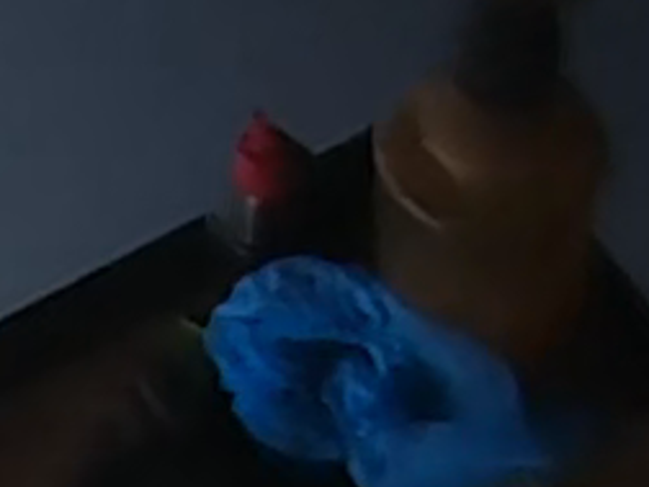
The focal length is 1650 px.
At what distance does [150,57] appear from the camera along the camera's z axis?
1.677 metres

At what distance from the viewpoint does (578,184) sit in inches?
24.81

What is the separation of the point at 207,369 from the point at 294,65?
883 mm

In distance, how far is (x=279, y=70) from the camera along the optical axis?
5.212 ft

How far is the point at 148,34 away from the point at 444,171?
3.632ft

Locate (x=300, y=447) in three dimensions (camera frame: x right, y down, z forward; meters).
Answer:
(-0.010, 0.084, 0.679)

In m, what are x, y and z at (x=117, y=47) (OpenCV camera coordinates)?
(-0.212, -0.200, 1.694)

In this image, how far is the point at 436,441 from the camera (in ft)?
2.106

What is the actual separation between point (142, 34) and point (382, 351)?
105.2cm

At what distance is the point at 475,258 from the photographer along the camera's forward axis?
620 millimetres

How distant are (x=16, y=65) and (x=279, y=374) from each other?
1113 millimetres

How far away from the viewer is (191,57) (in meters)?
1.655

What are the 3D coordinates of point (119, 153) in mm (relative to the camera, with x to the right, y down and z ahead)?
(-209, -92, 1691)

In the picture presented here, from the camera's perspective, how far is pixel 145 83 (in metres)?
1.684

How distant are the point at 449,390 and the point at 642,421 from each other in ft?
0.250

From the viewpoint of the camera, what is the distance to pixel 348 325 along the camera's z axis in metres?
0.670

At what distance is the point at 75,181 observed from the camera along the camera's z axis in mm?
1710

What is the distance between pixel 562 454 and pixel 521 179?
0.348 ft
